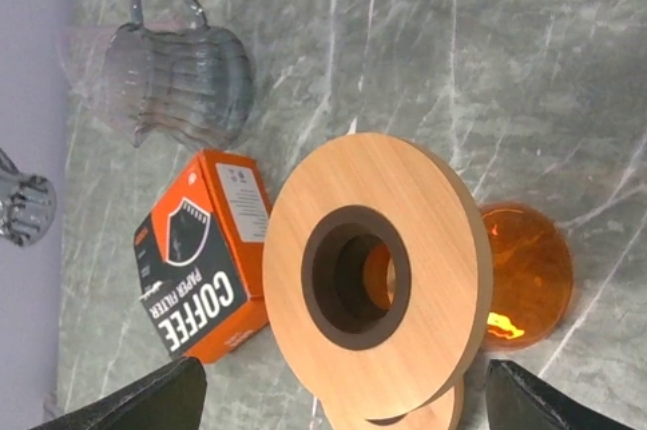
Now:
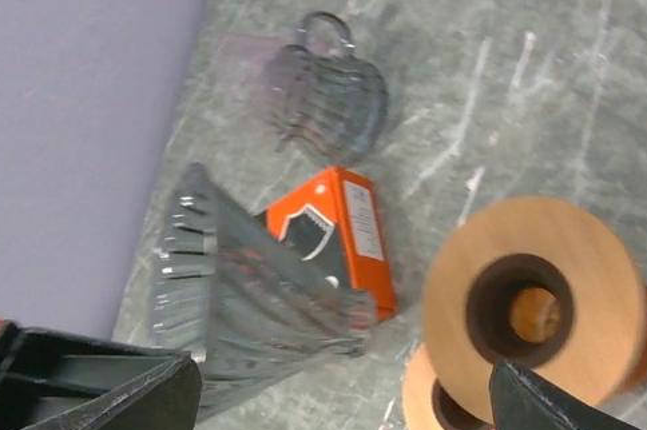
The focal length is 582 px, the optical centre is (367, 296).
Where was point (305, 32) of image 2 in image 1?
[139, 8]
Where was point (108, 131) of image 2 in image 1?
out of view
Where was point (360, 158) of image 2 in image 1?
[236, 136]
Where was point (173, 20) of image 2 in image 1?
[40, 30]
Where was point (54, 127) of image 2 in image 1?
out of view
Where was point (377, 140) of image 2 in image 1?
[250, 112]
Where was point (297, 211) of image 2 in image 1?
[176, 208]
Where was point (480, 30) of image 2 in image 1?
out of view
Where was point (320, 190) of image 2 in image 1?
[192, 179]
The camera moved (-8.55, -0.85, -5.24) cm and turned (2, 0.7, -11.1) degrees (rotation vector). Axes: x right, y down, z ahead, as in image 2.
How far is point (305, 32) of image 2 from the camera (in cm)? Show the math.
Same point in image 1: (139, 8)
Lens distortion: small
Without the rotation = (139, 8) rotated by (-2, -0.7, 11.1) degrees = (192, -7)
Parallax in x = 192 - 305 = -113 px
Pixels from centre = 192 - 367 = -175 px
Depth = (focal length · move right - pixels from centre · move ahead) / parallax = (582 · (-8.55) - (-175) · (-5.24)) / (-113) = (-4976.1 - 917) / (-113) = -5893.1 / (-113) = 52.2 cm
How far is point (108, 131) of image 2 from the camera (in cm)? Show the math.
Same point in image 1: out of view, so can't triangulate
Depth ≈ 77.2 cm
